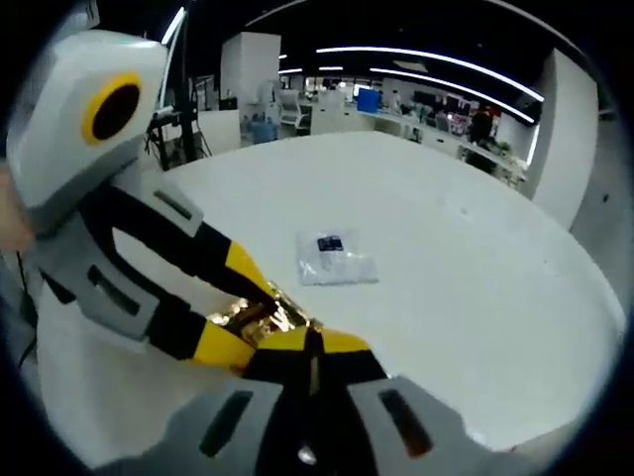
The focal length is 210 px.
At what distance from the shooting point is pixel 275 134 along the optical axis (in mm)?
3104

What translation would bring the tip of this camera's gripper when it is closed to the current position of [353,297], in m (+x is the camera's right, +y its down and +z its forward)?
(0.017, -0.011, 0.020)

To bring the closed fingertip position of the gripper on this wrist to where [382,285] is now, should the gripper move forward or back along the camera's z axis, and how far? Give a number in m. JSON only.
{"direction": "forward", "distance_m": 0.029}

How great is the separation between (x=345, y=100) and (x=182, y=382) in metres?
3.24

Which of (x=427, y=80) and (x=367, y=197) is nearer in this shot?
(x=367, y=197)

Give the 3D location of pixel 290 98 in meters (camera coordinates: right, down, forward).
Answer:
(-0.394, -2.232, 2.814)

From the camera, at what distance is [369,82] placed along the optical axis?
4.15 m

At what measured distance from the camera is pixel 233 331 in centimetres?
11.7

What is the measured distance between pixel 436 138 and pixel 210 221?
7.062ft

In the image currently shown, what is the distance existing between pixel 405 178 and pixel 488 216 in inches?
7.14

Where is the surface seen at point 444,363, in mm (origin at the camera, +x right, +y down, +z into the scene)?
(87, 86, 101)

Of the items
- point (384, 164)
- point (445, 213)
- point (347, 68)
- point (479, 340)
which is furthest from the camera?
point (347, 68)

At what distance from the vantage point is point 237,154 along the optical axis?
1.364 ft

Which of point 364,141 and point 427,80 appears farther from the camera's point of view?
point 427,80

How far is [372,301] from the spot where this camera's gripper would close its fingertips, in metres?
0.04

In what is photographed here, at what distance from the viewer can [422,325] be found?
0.13 m

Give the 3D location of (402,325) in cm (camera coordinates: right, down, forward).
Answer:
(6.1, 6.3, 12.7)

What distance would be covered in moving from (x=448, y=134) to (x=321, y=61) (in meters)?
4.10

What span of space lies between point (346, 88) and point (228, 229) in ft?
18.41

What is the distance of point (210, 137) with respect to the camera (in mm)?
1488

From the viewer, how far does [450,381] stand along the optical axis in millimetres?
89

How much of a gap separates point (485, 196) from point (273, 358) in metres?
0.53

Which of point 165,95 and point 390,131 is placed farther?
point 390,131

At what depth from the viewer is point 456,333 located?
0.12 m

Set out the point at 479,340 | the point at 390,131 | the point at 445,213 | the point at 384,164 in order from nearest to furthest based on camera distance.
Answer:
the point at 479,340, the point at 445,213, the point at 384,164, the point at 390,131

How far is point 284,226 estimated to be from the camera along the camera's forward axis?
210 mm

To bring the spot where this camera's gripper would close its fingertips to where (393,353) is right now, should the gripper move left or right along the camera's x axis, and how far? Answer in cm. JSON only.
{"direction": "right", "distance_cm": 3.9}
